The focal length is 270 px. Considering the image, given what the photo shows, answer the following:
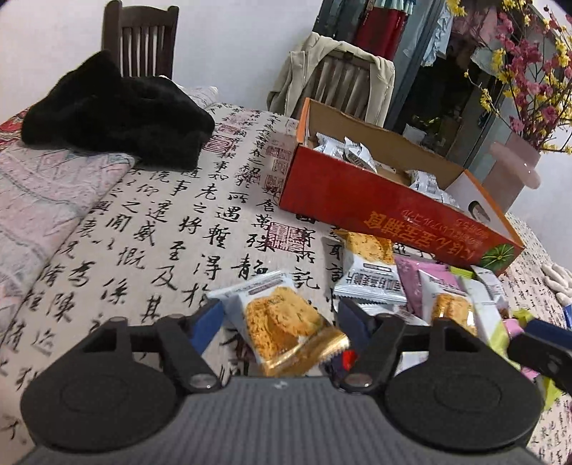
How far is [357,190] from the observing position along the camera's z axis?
233 mm

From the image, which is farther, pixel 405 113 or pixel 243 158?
pixel 405 113

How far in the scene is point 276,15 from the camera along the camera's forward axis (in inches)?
47.92

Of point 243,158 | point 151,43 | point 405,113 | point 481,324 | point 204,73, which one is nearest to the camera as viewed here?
point 481,324

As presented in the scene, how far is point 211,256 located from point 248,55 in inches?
64.72

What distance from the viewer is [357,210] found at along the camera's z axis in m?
0.248

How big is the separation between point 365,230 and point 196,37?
1.618 meters

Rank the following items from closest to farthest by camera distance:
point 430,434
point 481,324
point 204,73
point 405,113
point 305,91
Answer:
point 430,434 → point 481,324 → point 305,91 → point 204,73 → point 405,113

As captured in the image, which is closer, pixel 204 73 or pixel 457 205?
pixel 457 205

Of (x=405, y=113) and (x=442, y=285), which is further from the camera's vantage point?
(x=405, y=113)

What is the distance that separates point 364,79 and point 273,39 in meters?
0.718

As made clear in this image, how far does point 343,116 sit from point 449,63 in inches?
128.87

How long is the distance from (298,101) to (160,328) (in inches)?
48.37

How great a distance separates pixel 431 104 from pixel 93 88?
12.839ft

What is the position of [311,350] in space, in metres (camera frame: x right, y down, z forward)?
(0.016, 0.060, 0.134)

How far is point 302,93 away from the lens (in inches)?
43.09

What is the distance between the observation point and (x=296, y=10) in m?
1.206

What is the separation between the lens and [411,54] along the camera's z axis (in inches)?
59.35

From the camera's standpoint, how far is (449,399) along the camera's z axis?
0.045 meters

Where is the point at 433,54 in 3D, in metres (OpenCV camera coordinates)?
(1.328, -1.597, 1.649)

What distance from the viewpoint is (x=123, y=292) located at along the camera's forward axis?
0.152 meters

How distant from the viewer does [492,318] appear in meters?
0.195

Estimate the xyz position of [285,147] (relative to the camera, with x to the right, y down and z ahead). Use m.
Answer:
(0.005, -0.133, 0.378)
